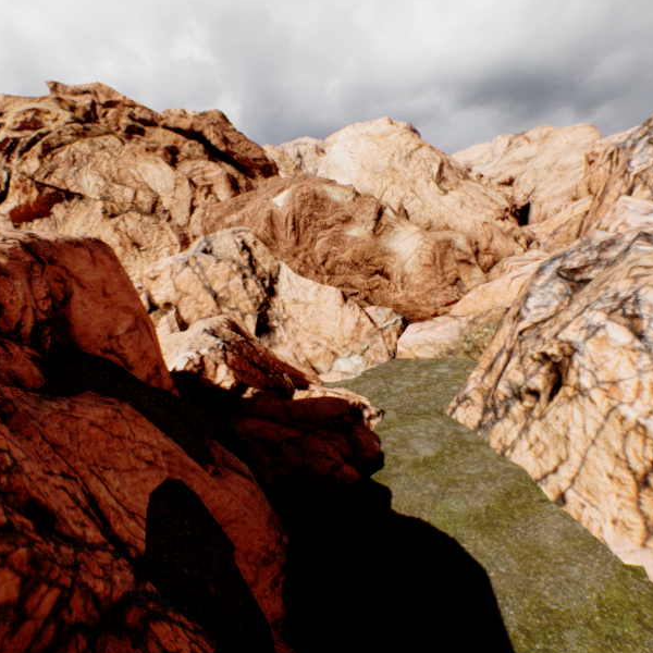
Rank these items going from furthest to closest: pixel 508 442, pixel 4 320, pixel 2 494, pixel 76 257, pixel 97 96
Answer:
pixel 97 96 → pixel 508 442 → pixel 76 257 → pixel 4 320 → pixel 2 494

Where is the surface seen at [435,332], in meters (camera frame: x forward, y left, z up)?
(24.78, -7.78, -0.40)

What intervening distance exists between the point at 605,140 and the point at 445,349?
47026 mm

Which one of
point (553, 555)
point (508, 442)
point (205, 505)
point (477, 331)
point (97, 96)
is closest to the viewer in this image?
point (205, 505)

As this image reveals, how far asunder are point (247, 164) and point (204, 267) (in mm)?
23979

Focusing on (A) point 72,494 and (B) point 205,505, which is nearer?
(A) point 72,494

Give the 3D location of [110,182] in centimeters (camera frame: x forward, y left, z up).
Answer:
(3223, 2019, 1351)

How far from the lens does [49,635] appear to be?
90.5 inches

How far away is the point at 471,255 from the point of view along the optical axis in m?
28.8

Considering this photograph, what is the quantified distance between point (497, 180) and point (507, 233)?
4189cm

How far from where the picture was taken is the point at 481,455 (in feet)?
41.3

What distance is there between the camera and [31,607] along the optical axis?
7.51 feet

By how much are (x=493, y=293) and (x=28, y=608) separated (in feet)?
88.1

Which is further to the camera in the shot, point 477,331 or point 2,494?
point 477,331

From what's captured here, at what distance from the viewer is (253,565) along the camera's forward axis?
22.9ft

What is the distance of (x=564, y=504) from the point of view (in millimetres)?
9715

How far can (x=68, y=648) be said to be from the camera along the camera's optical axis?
2.31 meters

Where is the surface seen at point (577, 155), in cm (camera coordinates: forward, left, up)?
(5465, -3987, 2728)

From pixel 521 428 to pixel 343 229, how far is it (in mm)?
19630

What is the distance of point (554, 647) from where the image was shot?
6.68 m

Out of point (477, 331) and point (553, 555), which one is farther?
point (477, 331)

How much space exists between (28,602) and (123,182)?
3834cm

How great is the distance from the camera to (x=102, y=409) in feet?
18.7
